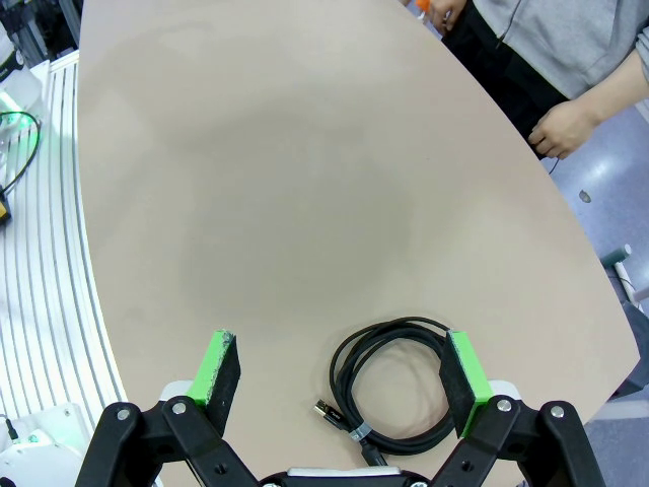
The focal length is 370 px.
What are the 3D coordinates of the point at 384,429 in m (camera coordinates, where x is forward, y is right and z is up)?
(0.319, 0.056, -0.172)

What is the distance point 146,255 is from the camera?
1.181 ft

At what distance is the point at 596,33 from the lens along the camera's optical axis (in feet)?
1.38

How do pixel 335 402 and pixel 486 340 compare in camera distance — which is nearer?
pixel 335 402

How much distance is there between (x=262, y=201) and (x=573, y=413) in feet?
1.19

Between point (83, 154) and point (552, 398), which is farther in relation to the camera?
point (83, 154)

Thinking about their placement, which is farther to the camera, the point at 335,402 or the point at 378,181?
the point at 378,181

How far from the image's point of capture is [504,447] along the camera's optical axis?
0.282 ft

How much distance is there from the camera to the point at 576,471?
6.0 cm

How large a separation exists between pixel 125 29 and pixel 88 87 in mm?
155

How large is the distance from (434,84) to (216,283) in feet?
1.38

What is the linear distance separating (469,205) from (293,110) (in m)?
0.25

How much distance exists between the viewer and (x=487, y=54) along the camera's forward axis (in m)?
0.64

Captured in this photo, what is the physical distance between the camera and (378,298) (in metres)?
0.37

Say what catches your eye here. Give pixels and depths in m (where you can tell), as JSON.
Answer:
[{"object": "loose coiled cable", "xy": [391, 392]}, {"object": "tabletop", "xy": [303, 202], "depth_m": 0.400}]

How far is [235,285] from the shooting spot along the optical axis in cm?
35.8

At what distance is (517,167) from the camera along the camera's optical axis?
0.45 metres

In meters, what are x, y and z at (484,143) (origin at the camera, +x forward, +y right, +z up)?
(0.462, 0.221, 0.149)
